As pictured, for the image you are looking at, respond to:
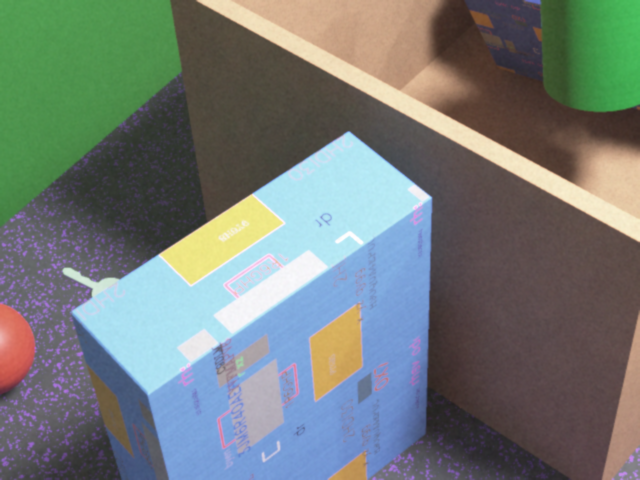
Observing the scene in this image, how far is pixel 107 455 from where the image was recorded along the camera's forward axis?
80.3cm

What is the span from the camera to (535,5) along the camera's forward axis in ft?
2.89

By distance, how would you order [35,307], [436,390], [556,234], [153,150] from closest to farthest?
[556,234] < [436,390] < [35,307] < [153,150]

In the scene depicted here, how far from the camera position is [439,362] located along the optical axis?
796 millimetres

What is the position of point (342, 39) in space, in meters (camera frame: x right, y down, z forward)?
(0.015, -0.130, 0.885)

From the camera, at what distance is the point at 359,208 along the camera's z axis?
0.64 metres

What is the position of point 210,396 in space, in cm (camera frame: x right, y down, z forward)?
(-4.9, 7.0, 61.3)

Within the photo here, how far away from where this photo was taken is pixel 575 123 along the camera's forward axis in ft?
3.13

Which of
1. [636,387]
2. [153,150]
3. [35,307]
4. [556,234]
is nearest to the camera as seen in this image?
[556,234]

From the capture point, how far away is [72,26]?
1154mm

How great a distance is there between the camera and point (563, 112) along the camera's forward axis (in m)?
0.96

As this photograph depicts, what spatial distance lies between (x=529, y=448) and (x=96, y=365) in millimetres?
285

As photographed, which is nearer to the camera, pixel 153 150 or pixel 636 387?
pixel 636 387

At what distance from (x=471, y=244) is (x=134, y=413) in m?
0.20

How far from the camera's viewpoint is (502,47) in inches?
37.74

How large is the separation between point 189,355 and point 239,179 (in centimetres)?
24.5

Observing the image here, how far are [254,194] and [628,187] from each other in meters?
0.36

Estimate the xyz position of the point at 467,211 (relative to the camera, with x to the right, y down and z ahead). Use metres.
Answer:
(0.073, -0.014, 0.680)

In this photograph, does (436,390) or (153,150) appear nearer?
(436,390)

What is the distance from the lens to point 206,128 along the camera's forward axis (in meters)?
0.81

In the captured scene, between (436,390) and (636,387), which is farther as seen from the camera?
(436,390)

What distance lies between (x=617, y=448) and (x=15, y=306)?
38.8cm

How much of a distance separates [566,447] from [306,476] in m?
0.15
